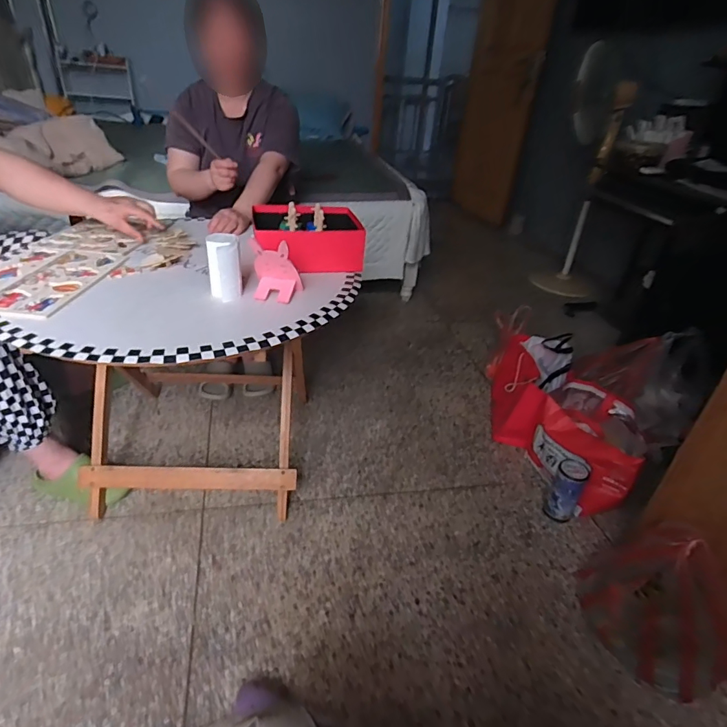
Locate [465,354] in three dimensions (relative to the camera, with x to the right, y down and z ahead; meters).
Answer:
(0.423, -0.036, 1.924)

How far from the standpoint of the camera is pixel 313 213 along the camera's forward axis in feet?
3.654

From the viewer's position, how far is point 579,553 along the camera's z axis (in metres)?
1.174

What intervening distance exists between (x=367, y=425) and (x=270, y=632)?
68.6cm

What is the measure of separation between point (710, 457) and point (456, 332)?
1.226 metres

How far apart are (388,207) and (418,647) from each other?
1.635 metres

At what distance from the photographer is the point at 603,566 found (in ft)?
3.553

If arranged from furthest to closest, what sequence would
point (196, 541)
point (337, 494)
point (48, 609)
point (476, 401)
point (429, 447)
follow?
point (476, 401), point (429, 447), point (337, 494), point (196, 541), point (48, 609)

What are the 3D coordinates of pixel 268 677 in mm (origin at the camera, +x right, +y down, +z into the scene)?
(-179, 594, 876)

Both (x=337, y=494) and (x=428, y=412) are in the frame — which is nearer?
(x=337, y=494)

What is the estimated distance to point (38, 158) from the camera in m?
1.686

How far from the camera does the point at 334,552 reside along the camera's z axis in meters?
1.108

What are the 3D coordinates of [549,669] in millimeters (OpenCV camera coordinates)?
(376, 619, 938)

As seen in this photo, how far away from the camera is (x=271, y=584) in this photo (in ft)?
3.384

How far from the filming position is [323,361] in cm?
173.9

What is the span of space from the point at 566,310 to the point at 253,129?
1.647 m

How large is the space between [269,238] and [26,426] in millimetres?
677

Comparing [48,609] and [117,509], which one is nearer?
[48,609]

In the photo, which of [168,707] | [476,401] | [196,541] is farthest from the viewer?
[476,401]

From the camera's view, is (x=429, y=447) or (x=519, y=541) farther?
(x=429, y=447)

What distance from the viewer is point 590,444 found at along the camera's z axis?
1.200 m

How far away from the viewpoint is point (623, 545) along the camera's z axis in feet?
3.918

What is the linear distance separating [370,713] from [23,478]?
3.379ft
